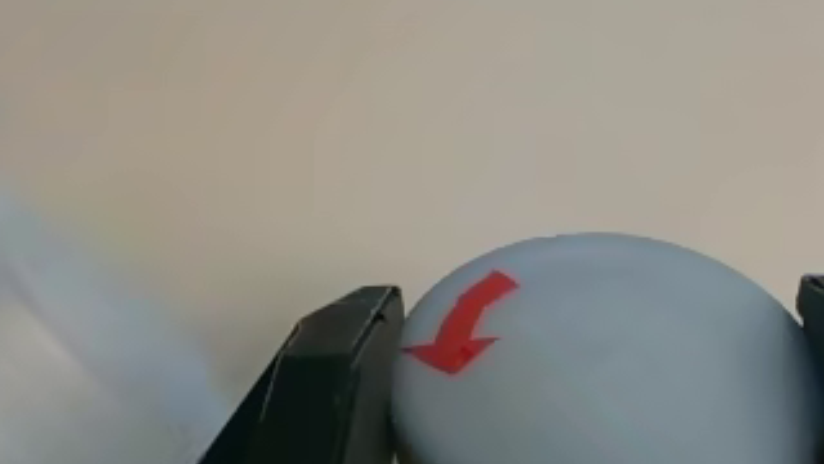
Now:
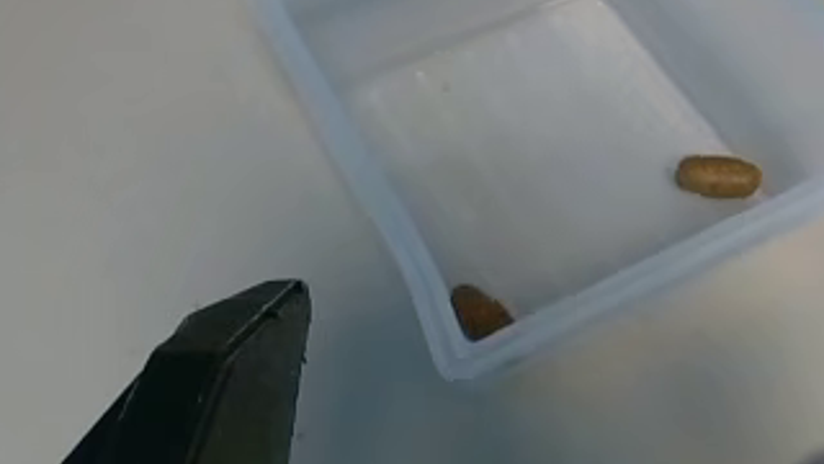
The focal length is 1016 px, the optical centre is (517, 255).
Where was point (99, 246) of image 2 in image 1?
out of view
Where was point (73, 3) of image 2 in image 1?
out of view
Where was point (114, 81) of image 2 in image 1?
out of view
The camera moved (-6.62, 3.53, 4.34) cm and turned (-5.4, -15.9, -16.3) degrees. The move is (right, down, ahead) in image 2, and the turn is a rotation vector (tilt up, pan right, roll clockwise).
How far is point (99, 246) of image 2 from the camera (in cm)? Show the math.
Match in image 1: out of view, so can't triangulate
Estimated depth ≈ 24.6 cm
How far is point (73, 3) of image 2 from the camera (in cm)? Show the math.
Match in image 1: out of view, so can't triangulate
Estimated depth ≈ 29.2 cm
